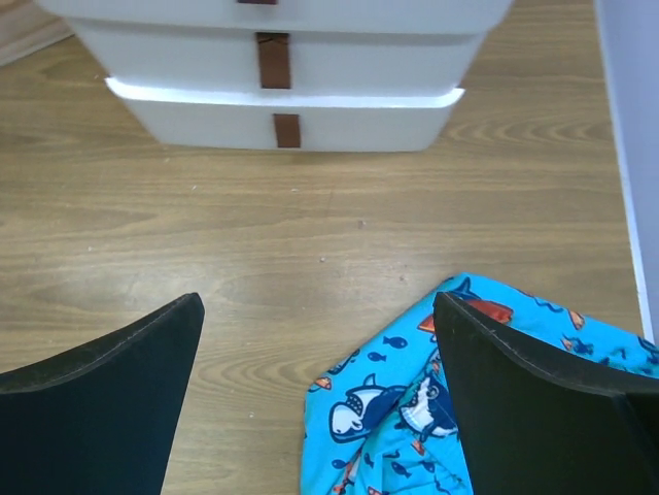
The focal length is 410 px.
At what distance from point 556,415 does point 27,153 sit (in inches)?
17.77

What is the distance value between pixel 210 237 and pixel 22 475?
0.975 feet

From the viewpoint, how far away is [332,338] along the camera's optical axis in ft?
1.109

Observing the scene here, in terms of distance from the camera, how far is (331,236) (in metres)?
0.356

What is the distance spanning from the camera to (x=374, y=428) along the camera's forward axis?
301 mm

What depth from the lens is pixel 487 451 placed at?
0.099 m

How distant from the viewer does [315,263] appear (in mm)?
351

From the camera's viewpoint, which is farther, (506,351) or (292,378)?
(292,378)

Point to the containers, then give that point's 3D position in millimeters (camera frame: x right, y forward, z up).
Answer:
[288, 72], at (-28, 255, 112)

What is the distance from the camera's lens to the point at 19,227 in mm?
352

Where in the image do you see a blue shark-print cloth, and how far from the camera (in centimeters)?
(422,410), 29.2 centimeters

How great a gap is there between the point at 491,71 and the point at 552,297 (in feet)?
0.736

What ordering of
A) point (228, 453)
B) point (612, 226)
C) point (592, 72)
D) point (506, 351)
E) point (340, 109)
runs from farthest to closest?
1. point (592, 72)
2. point (612, 226)
3. point (228, 453)
4. point (340, 109)
5. point (506, 351)

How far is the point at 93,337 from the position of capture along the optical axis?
33.4 cm

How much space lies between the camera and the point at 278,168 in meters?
0.367

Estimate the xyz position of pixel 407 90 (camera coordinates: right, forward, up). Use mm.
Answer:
(53, 286, 113)

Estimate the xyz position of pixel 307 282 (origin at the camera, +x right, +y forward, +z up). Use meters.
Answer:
(-0.021, 0.347, -0.028)

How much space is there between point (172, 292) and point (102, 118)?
0.592 feet

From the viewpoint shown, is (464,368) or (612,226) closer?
(464,368)
